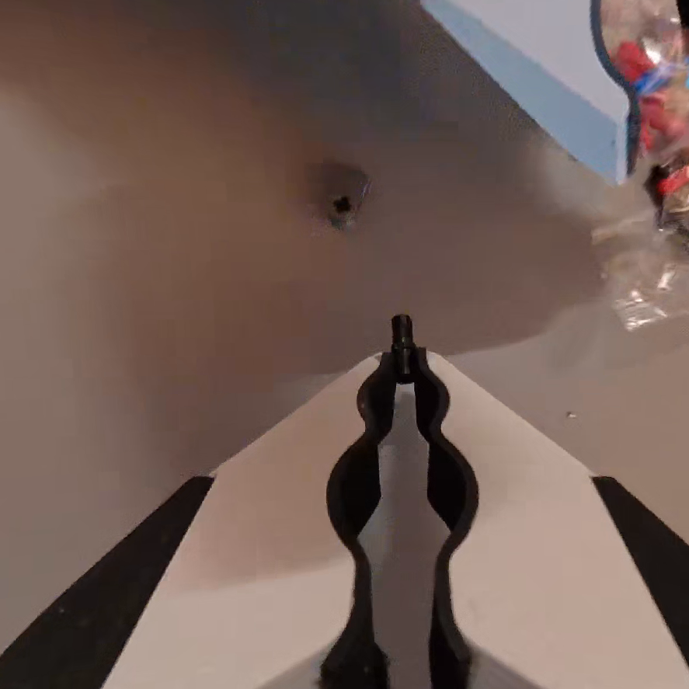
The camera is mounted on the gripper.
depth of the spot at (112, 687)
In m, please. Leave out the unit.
0.064
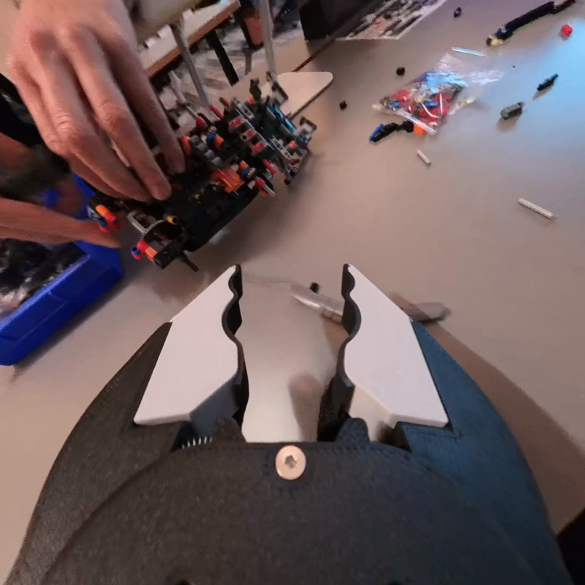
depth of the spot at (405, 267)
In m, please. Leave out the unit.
0.188
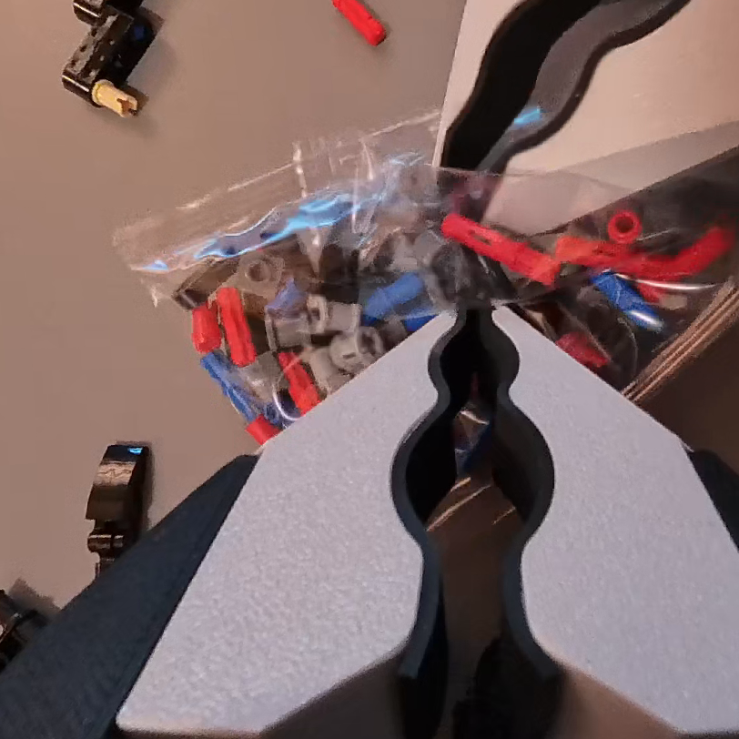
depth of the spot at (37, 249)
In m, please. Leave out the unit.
0.182
